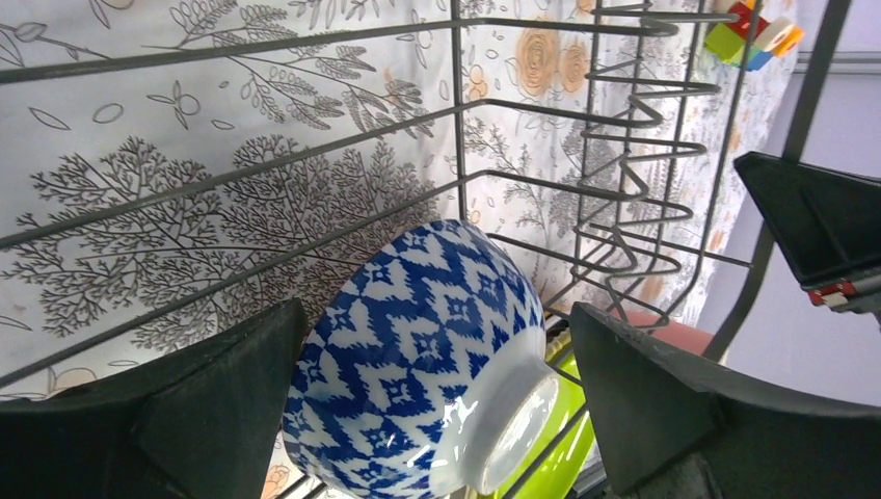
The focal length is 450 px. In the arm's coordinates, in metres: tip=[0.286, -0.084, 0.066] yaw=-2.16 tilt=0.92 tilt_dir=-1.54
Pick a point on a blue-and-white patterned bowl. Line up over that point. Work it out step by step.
Blue-and-white patterned bowl: pixel (423, 394)
Where the gripper would land: (436, 310)
Gap right in the image ≈ -0.022 m
Gap up in the image ≈ -0.012 m
Image right, in the arm's axes = (cos(yaw), sin(yaw)) = (cos(-2.16), sin(-2.16)) = (-0.556, -0.831)
Image up, in the arm's axes = (-sin(yaw), cos(yaw)) = (0.831, -0.556)
Move = gap right * image right + gap up * image up = -0.022 * (-0.556, -0.831) + (-0.012) * (0.831, -0.556) = (0.002, 0.025) m
Target = tip + move = (0.286, -0.084) + (0.002, 0.025) = (0.288, -0.059) m
Distance to move = sqrt(0.002^2 + 0.025^2) = 0.025 m
Lined up before the move (within 0.02 m)? 0.025 >= 0.02, so no
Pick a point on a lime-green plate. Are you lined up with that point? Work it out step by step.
Lime-green plate: pixel (552, 480)
Where the gripper would land: (436, 310)
Gap right in the image ≈ 0.152 m
Gap up in the image ≈ -0.224 m
Image right, in the arm's axes = (cos(yaw), sin(yaw)) = (cos(-2.16), sin(-2.16)) = (-0.556, -0.831)
Image up, in the arm's axes = (-sin(yaw), cos(yaw)) = (0.831, -0.556)
Move = gap right * image right + gap up * image up = 0.152 * (-0.556, -0.831) + (-0.224) * (0.831, -0.556) = (-0.271, -0.002) m
Target = tip + move = (0.286, -0.084) + (-0.271, -0.002) = (0.015, -0.086) m
Distance to move = sqrt((-0.271)^2 + (-0.002)^2) = 0.271 m
Lined up (within 0.02 m)? 0.271 >= 0.02, so no
